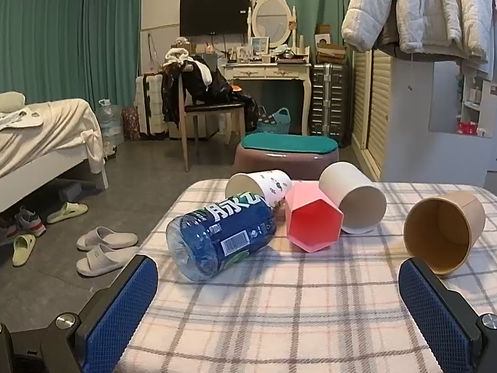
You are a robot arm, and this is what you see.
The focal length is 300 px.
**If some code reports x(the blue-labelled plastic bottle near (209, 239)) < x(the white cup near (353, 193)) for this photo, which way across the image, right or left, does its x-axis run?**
Right

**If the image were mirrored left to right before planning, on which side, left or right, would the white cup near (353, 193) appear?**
Left

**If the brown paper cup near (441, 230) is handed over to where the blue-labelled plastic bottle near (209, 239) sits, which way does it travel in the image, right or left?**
Left

